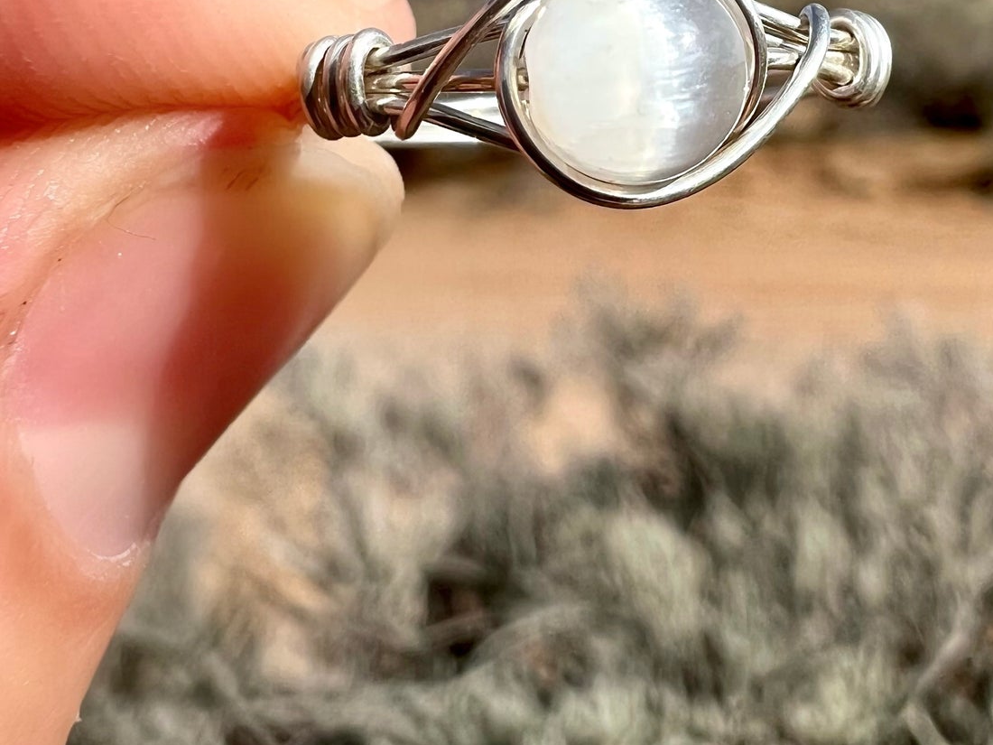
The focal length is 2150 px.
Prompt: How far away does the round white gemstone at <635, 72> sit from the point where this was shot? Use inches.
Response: approximately 2.7 in

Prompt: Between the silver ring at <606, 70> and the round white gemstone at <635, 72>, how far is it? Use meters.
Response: approximately 0.001 m

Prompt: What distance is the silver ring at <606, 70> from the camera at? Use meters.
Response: approximately 0.070 m

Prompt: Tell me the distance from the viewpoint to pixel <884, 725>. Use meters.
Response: approximately 0.096 m

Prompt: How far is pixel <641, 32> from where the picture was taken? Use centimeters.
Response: approximately 7.0 cm

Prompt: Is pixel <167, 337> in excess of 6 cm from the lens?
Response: yes

